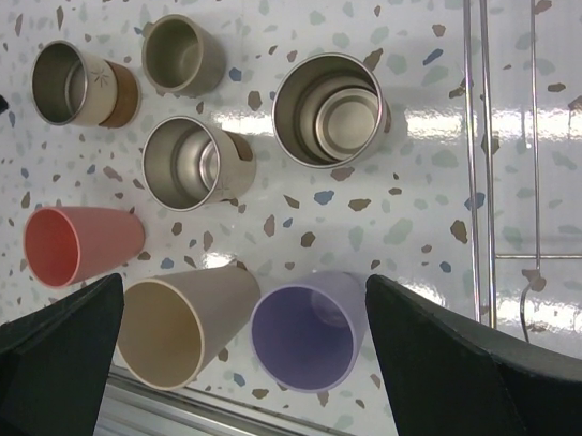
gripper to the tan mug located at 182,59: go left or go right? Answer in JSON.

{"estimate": "left"}

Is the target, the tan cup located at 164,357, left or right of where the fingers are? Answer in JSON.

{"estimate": "left"}

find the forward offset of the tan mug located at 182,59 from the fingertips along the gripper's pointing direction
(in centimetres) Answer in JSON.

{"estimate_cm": 31.3}

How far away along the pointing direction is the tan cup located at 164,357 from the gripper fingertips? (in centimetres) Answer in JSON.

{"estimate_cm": 6.2}

